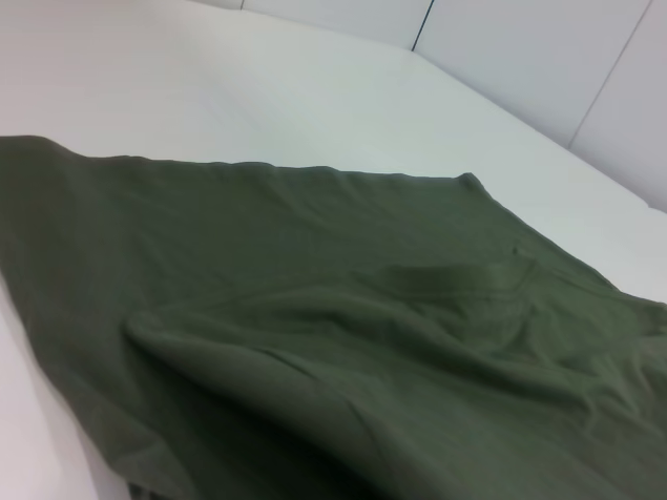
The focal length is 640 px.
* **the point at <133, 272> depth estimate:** 0.37 meters
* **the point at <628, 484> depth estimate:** 0.37 meters
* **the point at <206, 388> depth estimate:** 0.31 meters
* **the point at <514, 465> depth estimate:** 0.34 meters
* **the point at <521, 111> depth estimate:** 1.15 meters
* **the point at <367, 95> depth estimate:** 0.90 meters
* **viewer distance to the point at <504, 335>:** 0.45 meters
